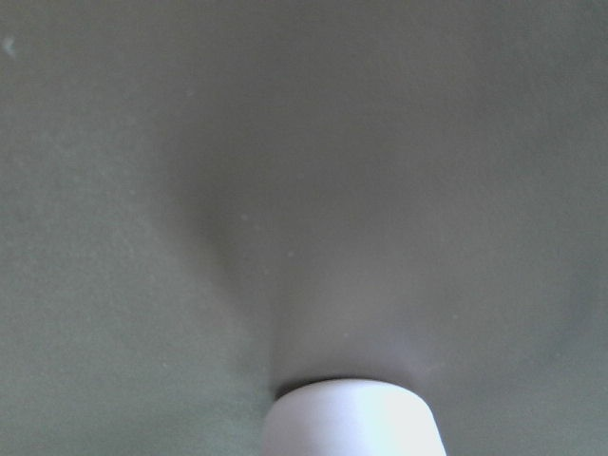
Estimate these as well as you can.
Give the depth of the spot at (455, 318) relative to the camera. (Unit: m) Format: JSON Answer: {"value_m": 0.119}
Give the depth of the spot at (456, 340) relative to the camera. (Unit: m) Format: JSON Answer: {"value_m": 0.125}
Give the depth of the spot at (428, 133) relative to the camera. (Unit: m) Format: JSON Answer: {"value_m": 0.079}
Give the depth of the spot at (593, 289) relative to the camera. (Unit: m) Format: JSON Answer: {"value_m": 0.112}
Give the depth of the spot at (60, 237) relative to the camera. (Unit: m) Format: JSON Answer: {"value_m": 0.096}
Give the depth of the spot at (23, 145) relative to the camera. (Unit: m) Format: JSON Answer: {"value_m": 0.079}
